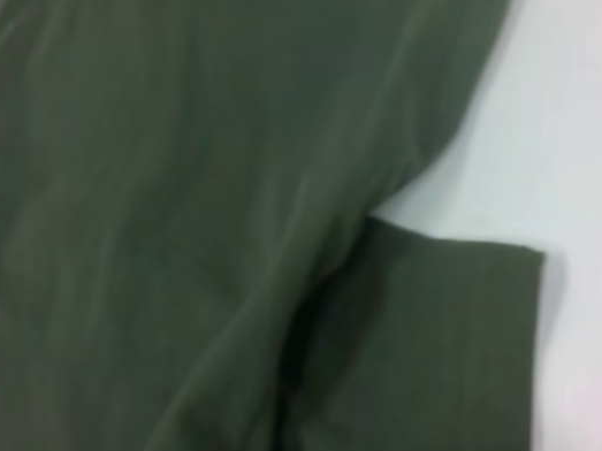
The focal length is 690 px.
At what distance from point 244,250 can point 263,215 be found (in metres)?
0.015

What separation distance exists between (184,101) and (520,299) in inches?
6.54

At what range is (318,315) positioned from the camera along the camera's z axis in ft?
0.798

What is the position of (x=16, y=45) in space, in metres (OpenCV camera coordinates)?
(-0.145, -0.092, 0.358)

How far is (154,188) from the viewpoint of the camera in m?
0.291

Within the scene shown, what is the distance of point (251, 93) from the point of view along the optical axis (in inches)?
11.61

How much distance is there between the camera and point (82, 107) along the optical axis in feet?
1.069

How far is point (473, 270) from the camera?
234 mm

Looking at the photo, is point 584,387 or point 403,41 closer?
point 584,387

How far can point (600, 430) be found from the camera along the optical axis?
20.4 centimetres

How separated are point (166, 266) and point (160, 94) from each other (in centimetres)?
8.6

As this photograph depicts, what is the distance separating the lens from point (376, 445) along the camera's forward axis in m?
0.221

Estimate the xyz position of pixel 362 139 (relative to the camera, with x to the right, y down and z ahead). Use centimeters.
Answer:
(2.3, -3.3, 26.3)

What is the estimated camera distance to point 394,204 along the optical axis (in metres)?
0.254

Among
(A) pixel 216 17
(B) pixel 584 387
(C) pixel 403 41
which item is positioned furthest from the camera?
(A) pixel 216 17

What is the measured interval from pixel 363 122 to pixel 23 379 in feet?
0.532

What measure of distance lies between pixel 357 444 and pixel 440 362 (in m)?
0.037

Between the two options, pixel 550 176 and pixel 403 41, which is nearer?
pixel 550 176

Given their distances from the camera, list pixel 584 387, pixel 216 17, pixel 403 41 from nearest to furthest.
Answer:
pixel 584 387
pixel 403 41
pixel 216 17

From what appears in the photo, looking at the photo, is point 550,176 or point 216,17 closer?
point 550,176

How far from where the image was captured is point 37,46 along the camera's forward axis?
0.353 m

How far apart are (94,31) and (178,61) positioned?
5.7 cm

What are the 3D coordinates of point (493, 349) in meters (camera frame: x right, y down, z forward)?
(0.061, 0.039, 0.221)
